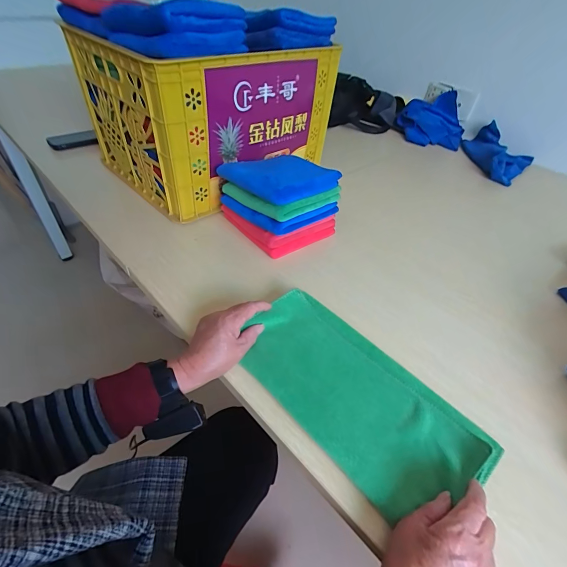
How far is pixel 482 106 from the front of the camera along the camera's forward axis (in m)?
1.22

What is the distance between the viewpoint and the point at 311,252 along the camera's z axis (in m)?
0.64

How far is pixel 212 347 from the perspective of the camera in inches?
16.16

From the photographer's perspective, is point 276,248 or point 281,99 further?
point 281,99

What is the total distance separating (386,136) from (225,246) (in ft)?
2.94

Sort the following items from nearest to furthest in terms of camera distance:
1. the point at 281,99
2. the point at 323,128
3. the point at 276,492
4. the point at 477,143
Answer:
the point at 281,99
the point at 323,128
the point at 276,492
the point at 477,143

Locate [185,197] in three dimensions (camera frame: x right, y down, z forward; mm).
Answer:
(-198, -174, 663)

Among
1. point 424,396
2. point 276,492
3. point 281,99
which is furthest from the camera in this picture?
point 276,492

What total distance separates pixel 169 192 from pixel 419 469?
0.62m

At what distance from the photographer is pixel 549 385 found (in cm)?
47.7

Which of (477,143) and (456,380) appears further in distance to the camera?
(477,143)

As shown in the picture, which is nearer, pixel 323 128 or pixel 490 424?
pixel 490 424

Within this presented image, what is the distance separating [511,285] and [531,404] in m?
0.26

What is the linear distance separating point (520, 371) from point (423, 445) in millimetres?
231

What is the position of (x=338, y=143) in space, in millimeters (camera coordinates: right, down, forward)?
(185, -470, 1097)

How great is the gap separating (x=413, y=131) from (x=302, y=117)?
0.66 meters

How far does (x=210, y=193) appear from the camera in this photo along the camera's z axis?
0.70 m

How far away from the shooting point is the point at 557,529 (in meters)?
0.34

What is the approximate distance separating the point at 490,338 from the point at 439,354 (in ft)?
0.33

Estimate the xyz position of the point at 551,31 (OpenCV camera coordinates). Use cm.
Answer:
(101.7, -95.7, 124.2)

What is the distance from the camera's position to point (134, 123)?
64.4 centimetres

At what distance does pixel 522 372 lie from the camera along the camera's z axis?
48.5cm

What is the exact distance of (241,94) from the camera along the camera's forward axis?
2.040ft
